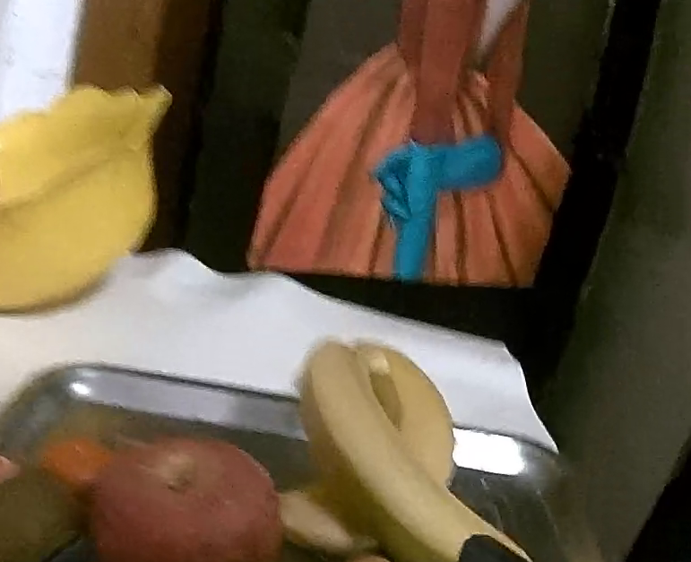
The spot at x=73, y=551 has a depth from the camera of twelve centimetres.
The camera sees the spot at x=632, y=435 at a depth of one hundred twenty-eight centimetres.
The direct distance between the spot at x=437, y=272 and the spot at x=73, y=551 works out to ninety-nine centimetres.
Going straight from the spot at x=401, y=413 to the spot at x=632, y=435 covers one hundred fifteen centimetres.
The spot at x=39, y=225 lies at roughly thirty-six centimetres from the camera.
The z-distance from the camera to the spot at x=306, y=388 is twenty-seven centimetres.
